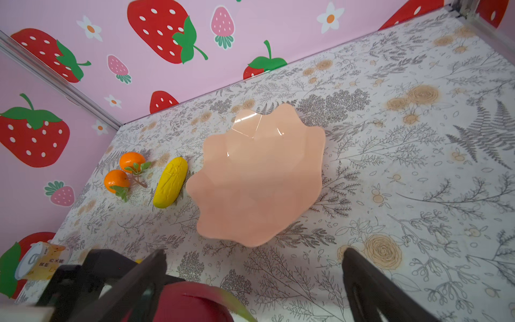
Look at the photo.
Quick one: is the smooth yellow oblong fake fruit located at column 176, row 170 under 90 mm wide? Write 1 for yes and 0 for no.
1
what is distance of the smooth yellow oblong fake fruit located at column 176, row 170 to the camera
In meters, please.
0.421 m
